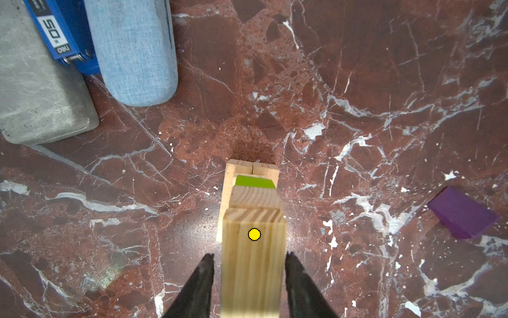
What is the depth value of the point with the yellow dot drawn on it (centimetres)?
Around 7.8 centimetres.
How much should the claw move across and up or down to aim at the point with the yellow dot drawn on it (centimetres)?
Right 0.4 centimetres, then up 2.5 centimetres.
